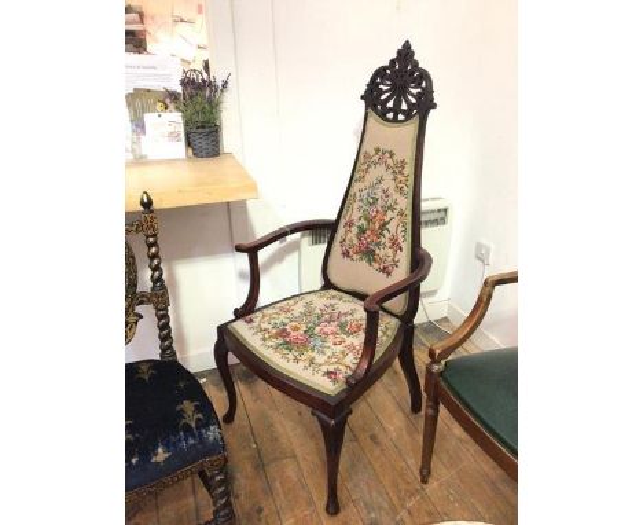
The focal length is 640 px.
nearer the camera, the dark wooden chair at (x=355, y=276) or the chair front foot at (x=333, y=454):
The chair front foot.
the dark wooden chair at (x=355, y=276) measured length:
1.42 m.
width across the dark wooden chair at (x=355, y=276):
0.57 m.
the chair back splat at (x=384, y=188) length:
0.82 m.
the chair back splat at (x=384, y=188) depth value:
2.03 m.
